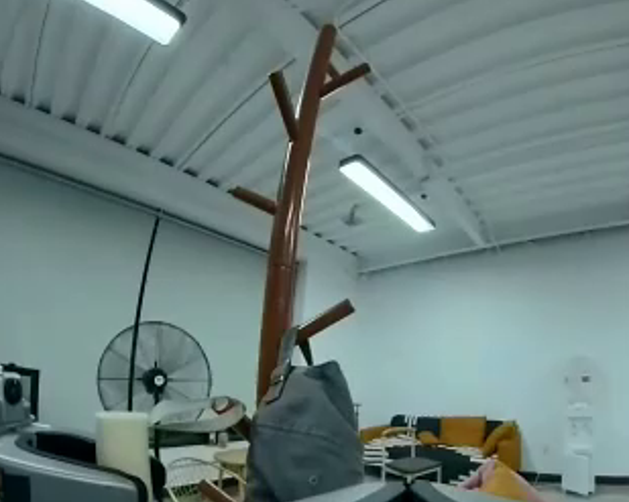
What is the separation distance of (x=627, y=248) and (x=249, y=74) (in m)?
3.541

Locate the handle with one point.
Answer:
(127,444)

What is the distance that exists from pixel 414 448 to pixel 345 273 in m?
2.531

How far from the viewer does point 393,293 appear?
155.77 inches

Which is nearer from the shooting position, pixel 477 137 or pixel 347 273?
pixel 477 137

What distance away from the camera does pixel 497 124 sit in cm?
194.3

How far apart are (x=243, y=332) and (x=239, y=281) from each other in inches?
21.85

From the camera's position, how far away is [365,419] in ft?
11.614

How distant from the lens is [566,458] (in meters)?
1.582

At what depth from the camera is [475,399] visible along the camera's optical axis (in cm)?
262.3

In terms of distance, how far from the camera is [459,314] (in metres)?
3.157

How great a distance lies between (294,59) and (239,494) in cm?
299.2

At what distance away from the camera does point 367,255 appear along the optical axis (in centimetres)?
442.8

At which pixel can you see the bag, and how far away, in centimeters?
(308, 431), 24.0 centimeters

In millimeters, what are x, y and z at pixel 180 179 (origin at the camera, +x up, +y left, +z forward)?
(695, 1278, 3071)

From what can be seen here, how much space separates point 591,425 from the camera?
1.582 meters

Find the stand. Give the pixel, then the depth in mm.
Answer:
(296, 212), 409 mm

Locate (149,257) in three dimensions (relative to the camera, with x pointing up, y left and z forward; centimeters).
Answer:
(-0.5, 155.9, 298.1)

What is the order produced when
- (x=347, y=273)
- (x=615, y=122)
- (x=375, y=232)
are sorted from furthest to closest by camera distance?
(x=347, y=273) → (x=375, y=232) → (x=615, y=122)

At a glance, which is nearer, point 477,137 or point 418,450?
point 477,137
